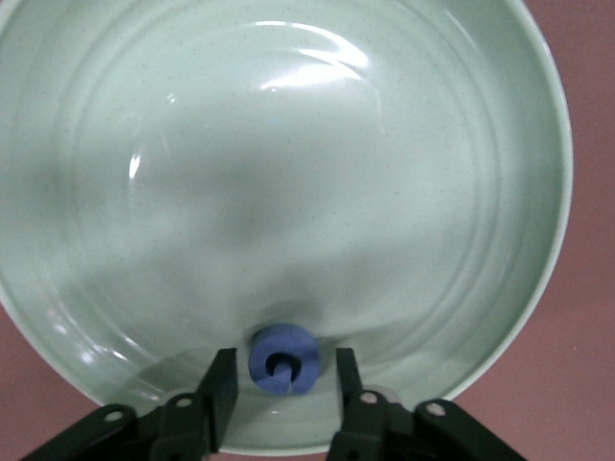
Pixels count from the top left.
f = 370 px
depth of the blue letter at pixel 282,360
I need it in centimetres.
15.9
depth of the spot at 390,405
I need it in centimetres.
11.6
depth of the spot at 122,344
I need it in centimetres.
15.5
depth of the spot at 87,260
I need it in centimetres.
14.6
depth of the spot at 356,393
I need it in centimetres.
11.9
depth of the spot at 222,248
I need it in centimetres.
15.2
